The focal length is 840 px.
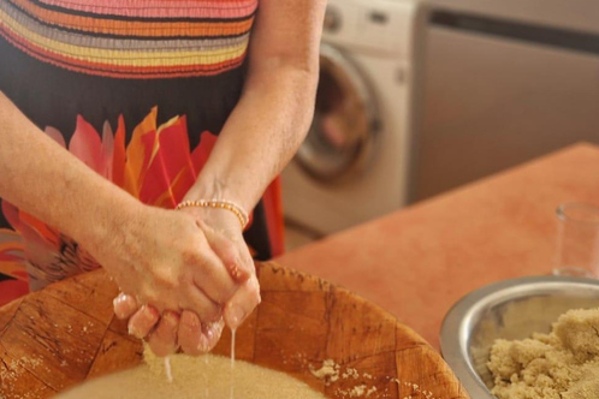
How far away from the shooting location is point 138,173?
1038 mm

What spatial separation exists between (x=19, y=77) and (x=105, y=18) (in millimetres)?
126

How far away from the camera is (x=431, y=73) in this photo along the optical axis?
2.87m

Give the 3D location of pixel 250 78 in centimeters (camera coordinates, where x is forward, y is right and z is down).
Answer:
(108, -6, -15)

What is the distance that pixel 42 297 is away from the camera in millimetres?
862

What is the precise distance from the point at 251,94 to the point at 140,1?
18cm

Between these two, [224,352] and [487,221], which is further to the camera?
[487,221]

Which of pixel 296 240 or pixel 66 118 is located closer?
pixel 66 118

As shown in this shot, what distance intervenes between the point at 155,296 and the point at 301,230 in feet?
8.90

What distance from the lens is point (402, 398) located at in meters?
0.79

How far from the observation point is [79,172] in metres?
0.82

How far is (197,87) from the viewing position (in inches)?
41.3

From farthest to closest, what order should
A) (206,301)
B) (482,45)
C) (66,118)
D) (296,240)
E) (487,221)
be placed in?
(296,240) > (482,45) > (487,221) > (66,118) > (206,301)

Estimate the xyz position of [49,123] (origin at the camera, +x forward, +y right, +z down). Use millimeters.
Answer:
(999, -297, -91)

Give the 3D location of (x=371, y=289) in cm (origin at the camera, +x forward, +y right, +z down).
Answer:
(110, 9, 12)

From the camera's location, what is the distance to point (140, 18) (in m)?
0.97

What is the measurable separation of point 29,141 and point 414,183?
93.0 inches

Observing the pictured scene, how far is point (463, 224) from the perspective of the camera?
1310 millimetres

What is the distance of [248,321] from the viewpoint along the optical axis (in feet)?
3.02

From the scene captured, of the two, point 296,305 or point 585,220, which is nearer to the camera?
point 296,305

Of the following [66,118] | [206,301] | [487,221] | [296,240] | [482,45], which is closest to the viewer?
[206,301]

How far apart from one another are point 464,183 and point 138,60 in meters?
2.08

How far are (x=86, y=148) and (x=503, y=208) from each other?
69cm
